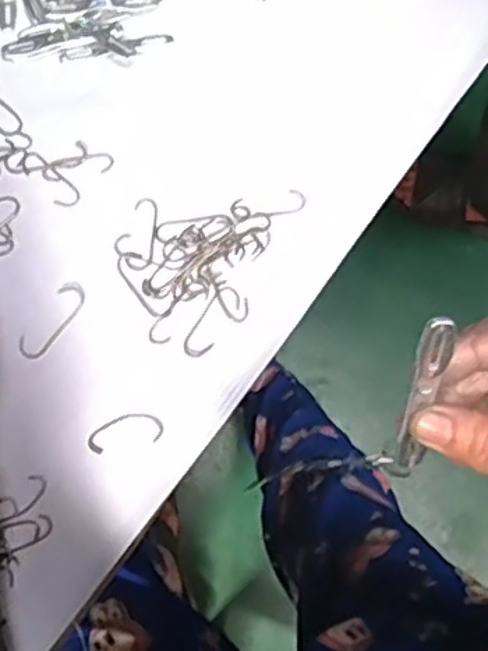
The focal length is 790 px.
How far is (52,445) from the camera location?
416 mm

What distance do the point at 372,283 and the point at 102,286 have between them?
0.855 metres

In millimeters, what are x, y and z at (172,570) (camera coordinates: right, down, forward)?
(-95, 318, 1070)

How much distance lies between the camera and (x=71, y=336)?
42.9cm

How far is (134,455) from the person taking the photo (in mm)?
418

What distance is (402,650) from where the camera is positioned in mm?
548

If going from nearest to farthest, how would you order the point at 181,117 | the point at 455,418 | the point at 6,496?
1. the point at 455,418
2. the point at 6,496
3. the point at 181,117

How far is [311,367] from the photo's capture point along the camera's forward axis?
1.204 m

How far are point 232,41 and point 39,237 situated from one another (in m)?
0.170

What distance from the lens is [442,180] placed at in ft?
4.064

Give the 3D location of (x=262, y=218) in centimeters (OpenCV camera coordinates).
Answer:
(1.1, -6.2, 44.8)

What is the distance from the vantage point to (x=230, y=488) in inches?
45.69

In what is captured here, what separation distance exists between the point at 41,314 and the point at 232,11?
22.2cm

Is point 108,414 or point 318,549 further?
point 318,549

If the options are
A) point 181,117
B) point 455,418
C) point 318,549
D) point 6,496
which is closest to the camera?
point 455,418

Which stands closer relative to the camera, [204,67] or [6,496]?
[6,496]

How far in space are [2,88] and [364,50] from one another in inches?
8.80

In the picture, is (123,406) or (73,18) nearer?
(123,406)

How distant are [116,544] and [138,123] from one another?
0.766 feet

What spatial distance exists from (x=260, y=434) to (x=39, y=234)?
0.597 metres

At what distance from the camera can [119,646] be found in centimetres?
55.7

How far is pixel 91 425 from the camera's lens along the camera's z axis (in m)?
0.419

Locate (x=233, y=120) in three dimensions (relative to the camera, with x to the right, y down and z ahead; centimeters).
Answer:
(-0.6, -12.4, 46.5)
